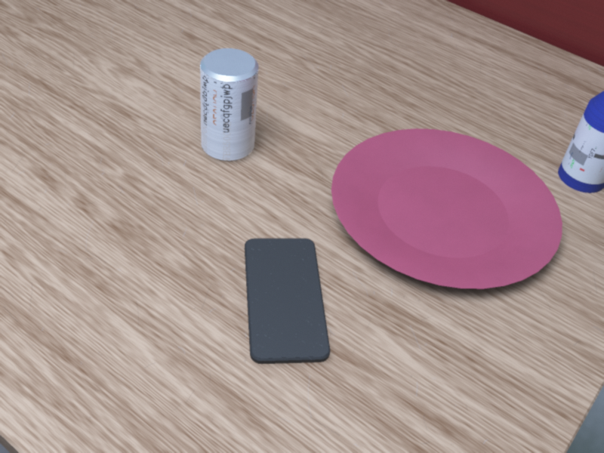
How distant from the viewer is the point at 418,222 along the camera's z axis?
32.36 inches

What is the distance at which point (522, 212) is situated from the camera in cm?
84.3

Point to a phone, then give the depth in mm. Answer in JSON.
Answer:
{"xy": [285, 302], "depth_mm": 716}

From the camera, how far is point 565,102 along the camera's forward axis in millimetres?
1034

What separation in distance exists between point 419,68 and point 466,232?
0.346 meters

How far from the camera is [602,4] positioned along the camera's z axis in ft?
3.550

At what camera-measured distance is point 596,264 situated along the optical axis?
80.5 centimetres

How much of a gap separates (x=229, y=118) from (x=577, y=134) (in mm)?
421

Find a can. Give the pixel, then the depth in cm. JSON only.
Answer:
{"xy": [228, 103], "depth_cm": 80.9}

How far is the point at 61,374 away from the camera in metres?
0.645

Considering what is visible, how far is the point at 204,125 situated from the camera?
2.784 ft

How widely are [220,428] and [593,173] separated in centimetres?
55.0

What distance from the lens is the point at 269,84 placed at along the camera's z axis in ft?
3.276

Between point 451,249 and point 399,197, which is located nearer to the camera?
point 451,249

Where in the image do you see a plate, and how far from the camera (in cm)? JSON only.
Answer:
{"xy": [446, 208], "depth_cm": 84.3}

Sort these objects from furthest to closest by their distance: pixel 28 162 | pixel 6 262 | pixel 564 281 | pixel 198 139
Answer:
pixel 198 139 → pixel 28 162 → pixel 564 281 → pixel 6 262

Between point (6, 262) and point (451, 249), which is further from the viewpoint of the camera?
point (451, 249)

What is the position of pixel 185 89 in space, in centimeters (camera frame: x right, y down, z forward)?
(-15.9, -18.7, 97.2)

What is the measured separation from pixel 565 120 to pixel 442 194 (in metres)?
0.269

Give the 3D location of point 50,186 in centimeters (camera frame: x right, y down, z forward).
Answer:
(-28.7, -4.5, 81.4)
